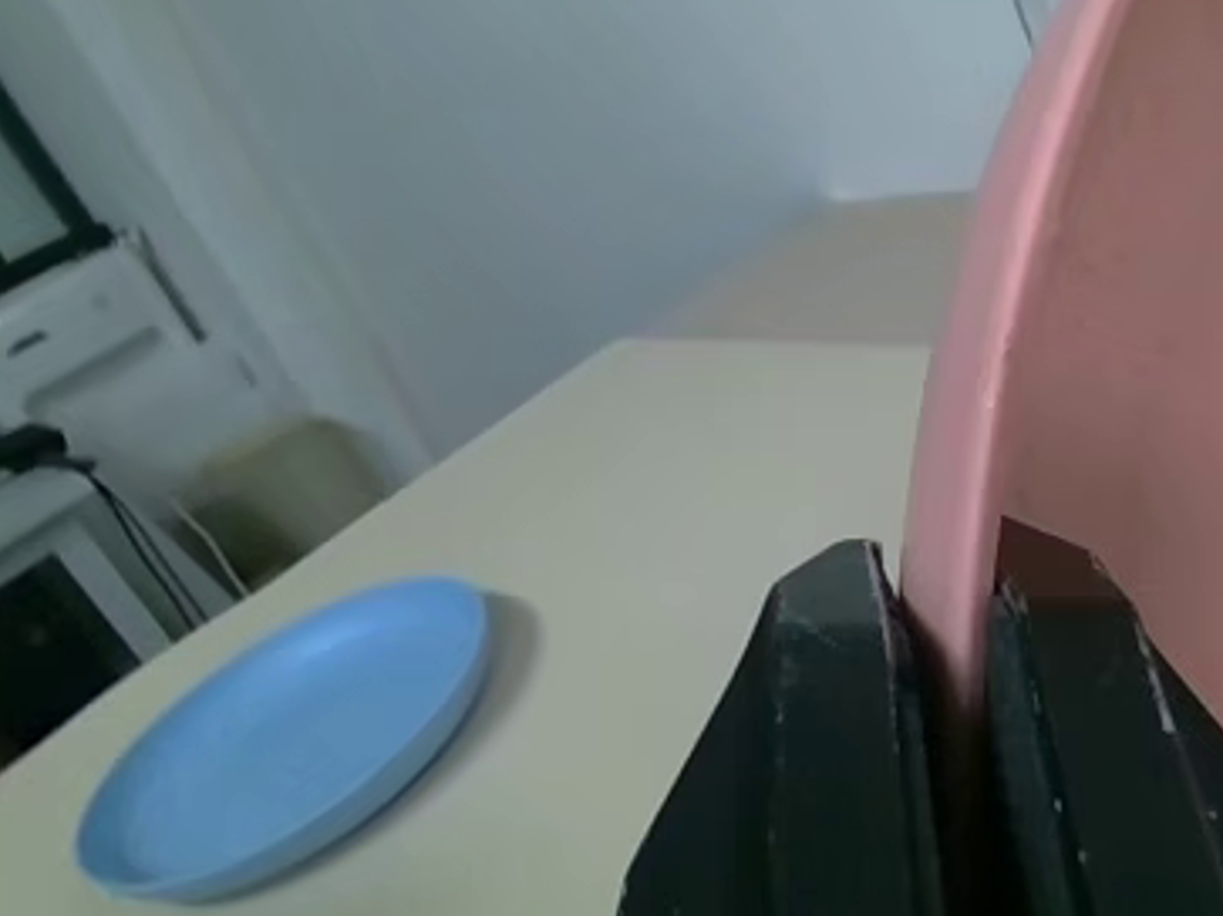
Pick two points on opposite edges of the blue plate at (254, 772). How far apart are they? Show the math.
Actual size ≈ 19.2 cm
Opposite edges: (100, 881), (486, 610)
Apparent size = √((486 - 100)² + (881 - 610)²) = 472 px
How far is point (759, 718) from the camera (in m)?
0.07
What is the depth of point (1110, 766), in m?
0.07
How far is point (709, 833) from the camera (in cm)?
6.6
